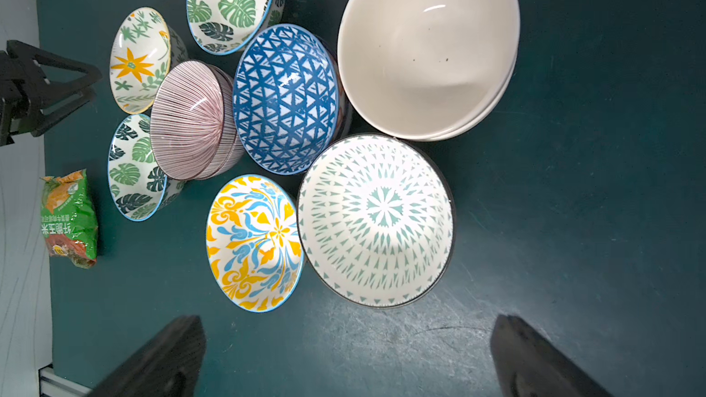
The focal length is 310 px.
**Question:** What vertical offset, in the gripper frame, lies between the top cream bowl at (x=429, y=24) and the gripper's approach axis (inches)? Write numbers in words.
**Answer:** up: three inches

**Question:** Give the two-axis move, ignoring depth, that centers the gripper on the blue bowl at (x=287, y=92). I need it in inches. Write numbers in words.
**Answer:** left: two inches and up: zero inches

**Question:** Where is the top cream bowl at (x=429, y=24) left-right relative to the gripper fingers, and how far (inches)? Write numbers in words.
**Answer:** right: three inches

